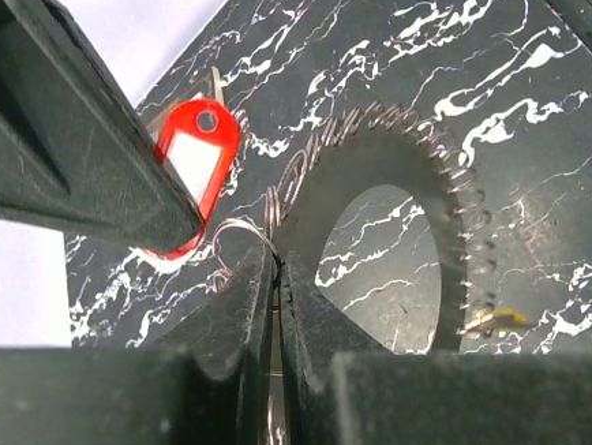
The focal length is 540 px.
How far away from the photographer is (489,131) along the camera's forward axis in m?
0.395

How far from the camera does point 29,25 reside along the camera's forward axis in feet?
0.397

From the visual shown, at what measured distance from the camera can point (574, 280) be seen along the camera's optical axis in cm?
33.9

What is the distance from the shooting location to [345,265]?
1.502 ft

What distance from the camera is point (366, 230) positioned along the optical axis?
0.451 meters

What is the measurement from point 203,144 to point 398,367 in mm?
126

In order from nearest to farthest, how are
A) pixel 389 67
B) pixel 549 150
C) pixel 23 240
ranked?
pixel 549 150, pixel 389 67, pixel 23 240

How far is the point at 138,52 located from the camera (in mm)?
750

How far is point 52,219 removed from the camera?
0.141 meters

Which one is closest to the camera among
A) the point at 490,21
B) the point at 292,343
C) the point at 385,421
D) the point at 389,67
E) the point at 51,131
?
the point at 385,421

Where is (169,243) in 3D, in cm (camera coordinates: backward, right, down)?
(-14.7, -3.5, 0.6)

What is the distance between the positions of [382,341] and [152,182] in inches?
12.37

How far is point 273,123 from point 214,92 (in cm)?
11.4

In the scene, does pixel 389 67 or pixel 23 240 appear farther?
pixel 23 240

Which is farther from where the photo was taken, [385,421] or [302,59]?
[302,59]

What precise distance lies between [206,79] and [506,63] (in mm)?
371

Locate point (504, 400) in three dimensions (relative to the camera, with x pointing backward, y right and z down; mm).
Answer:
(-33, 12, 11)

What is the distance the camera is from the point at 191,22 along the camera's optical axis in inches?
28.75

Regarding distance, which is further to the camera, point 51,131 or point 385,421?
point 51,131

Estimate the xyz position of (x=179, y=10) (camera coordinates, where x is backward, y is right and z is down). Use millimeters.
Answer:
(-710, -159, -290)

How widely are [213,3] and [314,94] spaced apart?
0.865 ft

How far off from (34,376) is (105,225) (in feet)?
0.383

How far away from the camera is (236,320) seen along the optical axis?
0.306 feet
